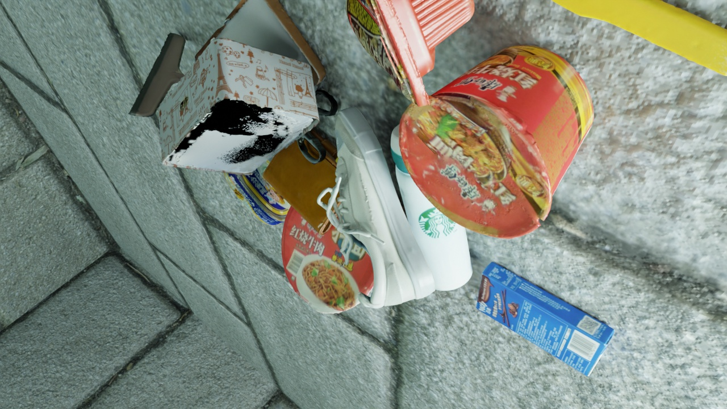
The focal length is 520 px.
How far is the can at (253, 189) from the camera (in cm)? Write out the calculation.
Edge pixels: (225, 173), (284, 220)
Real size across the line of sight: about 13.1 cm
Size in the image = sqrt((284 - 225)^2 + (220 - 173)^2) = 75 px
Depth = focal length * real size / size in the image = 520 * 13.1 / 75 = 90.8 cm
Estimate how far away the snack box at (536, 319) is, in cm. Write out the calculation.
Edge pixels: (480, 282), (603, 352)
Real size across the line of sight: about 17.2 cm
Size in the image = sqrt((603 - 480)^2 + (352 - 282)^2) = 142 px
Depth = focal length * real size / size in the image = 520 * 17.2 / 142 = 63.0 cm
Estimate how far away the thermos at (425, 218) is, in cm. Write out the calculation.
Edge pixels: (395, 126), (461, 285)
Real size across the line of sight: about 19.8 cm
Size in the image = sqrt((461 - 395)^2 + (285 - 126)^2) = 172 px
Depth = focal length * real size / size in the image = 520 * 19.8 / 172 = 59.9 cm
